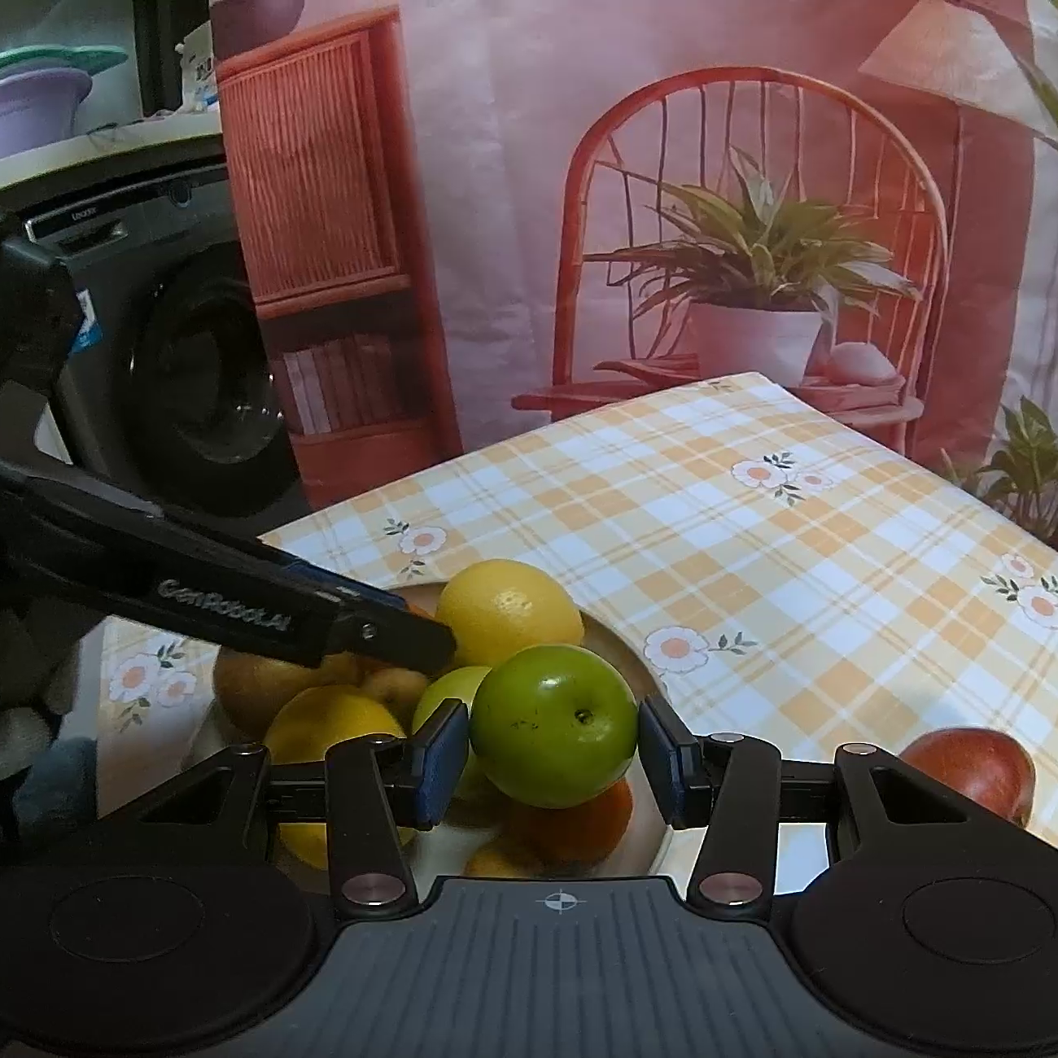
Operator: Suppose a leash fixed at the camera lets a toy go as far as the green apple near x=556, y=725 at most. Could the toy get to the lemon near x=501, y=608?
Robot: no
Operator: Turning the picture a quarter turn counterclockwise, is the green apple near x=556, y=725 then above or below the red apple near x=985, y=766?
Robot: below
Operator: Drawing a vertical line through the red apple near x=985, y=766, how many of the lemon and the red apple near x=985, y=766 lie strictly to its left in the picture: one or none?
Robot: one
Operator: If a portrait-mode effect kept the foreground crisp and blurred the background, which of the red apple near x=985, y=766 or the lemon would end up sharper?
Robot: the red apple
